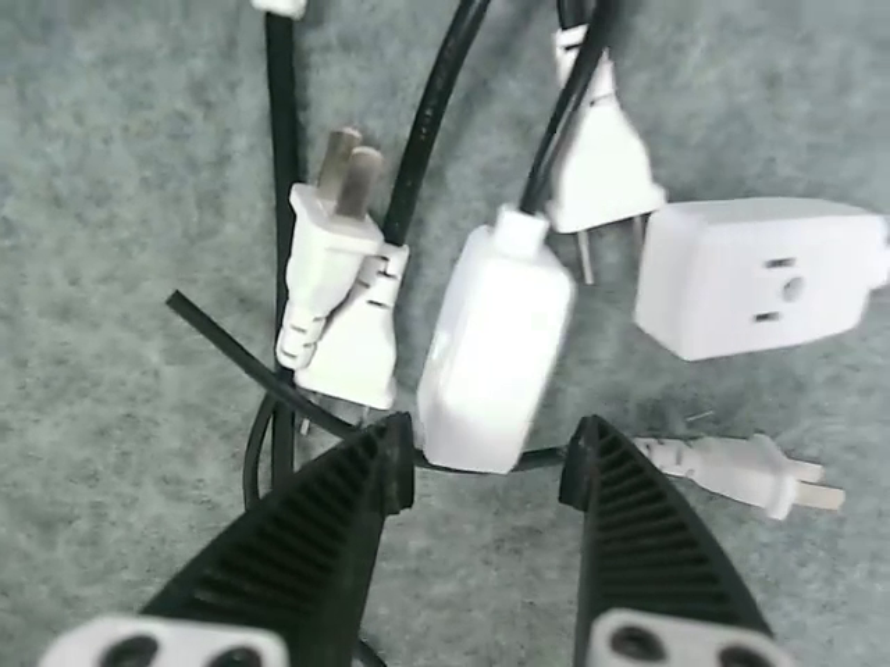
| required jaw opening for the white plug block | 0.03 meters |
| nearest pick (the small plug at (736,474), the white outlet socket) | the white outlet socket |
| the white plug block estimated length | 0.06 meters |
